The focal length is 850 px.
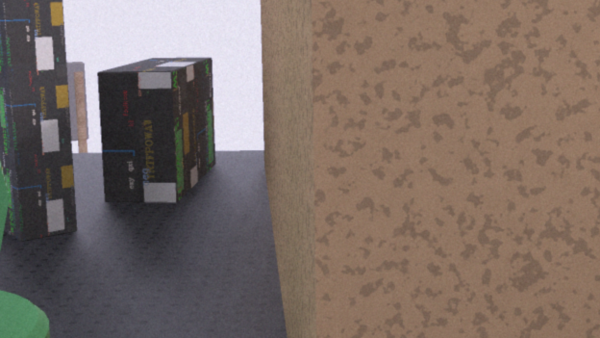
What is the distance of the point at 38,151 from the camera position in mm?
569

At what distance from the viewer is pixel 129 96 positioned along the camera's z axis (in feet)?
2.169

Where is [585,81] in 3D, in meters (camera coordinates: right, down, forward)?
(0.071, -0.022, 0.213)

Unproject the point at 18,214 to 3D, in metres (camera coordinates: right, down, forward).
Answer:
(-0.189, 0.030, 0.568)

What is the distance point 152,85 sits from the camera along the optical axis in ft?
2.158

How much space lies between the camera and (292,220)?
323 millimetres

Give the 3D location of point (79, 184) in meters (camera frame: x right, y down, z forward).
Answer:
(-0.196, 0.014, 0.750)

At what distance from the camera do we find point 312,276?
0.749ft

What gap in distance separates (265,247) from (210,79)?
0.289 metres

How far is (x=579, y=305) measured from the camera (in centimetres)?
22.5

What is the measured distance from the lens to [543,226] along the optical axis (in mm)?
220

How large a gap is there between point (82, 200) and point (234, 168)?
170mm

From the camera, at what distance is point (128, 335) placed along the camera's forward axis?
410 mm

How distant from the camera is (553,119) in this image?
21.5 centimetres
